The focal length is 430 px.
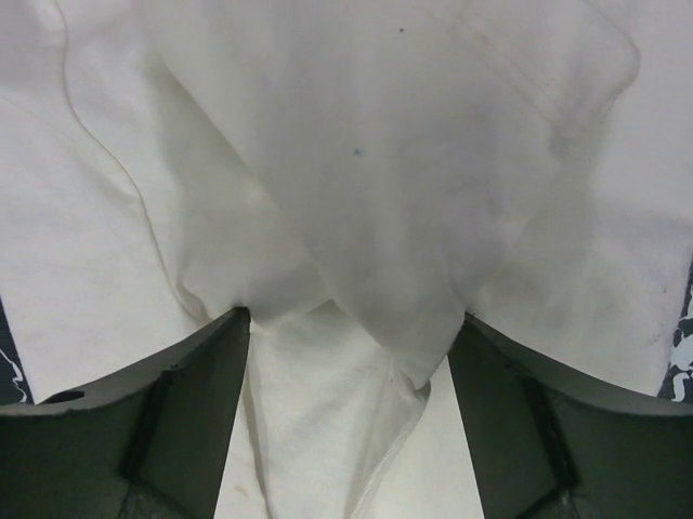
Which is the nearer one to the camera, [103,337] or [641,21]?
[641,21]

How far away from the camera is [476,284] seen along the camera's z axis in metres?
0.141

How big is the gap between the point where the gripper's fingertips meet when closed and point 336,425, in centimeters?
5.3

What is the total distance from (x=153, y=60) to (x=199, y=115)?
0.021 m

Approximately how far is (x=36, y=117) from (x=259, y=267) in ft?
0.313

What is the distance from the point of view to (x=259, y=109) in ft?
0.432

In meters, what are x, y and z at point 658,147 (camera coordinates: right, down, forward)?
(0.090, -0.034, 0.123)

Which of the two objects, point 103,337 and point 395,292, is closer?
point 395,292

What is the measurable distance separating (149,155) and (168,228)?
0.026 metres

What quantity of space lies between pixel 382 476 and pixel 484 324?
0.304 ft

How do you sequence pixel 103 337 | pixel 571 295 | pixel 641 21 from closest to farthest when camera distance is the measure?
1. pixel 641 21
2. pixel 571 295
3. pixel 103 337

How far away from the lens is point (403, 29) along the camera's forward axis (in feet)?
0.394

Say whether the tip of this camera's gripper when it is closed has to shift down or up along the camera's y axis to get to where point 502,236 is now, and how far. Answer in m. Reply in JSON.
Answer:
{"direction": "up", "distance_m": 0.028}

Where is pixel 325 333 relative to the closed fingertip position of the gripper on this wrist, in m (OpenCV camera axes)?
(-0.008, 0.007, 0.012)

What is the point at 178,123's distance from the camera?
0.460ft

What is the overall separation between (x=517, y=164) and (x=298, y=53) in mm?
74

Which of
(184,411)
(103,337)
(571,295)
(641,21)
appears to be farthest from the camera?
(103,337)

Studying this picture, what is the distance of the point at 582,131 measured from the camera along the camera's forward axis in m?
0.123

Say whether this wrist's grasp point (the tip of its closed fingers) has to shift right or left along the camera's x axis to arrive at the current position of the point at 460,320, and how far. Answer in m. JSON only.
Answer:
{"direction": "right", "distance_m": 0.037}

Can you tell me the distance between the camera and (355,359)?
16.2 cm

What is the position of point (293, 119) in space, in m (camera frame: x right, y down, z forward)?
(-0.018, -0.045, 0.132)

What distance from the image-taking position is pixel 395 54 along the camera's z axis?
4.81 inches

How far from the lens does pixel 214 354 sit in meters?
0.113

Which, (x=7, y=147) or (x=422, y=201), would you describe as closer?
(x=422, y=201)

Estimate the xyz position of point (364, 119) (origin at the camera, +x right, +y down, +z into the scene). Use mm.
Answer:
(4, -44, 128)

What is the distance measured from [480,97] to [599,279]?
7.1 centimetres

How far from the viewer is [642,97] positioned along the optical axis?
11.9 cm
